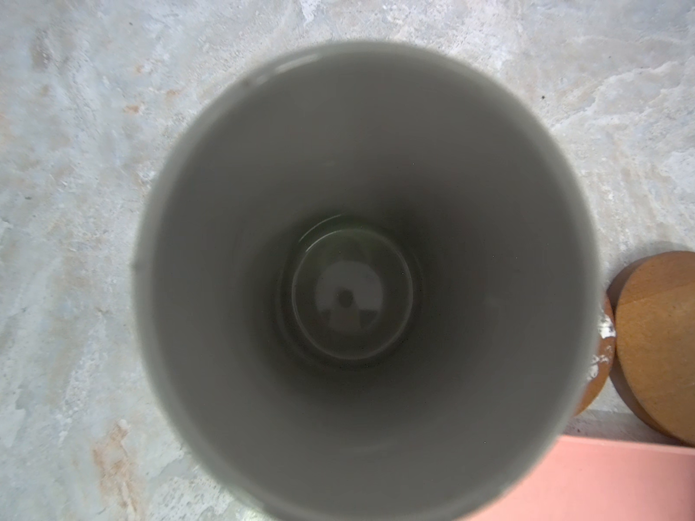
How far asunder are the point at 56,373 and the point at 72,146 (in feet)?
0.42

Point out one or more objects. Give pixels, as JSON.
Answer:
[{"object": "grey mug", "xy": [366, 278]}]

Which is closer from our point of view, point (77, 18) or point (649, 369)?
point (649, 369)

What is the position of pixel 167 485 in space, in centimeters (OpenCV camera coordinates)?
(-9.3, 11.0, 15.5)

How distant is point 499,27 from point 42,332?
13.97 inches

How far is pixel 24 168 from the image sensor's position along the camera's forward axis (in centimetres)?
18.9

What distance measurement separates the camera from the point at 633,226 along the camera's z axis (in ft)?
0.63

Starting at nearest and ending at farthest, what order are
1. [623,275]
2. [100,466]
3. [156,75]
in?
1. [100,466]
2. [623,275]
3. [156,75]

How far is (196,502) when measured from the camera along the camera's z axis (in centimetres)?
15.4

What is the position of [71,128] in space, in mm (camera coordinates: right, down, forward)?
(-173, -78, 195)

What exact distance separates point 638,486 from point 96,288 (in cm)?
32.6

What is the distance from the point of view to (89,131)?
0.20 meters

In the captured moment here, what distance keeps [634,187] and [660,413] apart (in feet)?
0.45

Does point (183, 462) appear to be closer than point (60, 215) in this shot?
Yes

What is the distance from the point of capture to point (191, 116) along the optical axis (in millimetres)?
199

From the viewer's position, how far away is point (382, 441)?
0.220 ft

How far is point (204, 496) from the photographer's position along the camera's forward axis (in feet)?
0.51

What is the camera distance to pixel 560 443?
158 millimetres
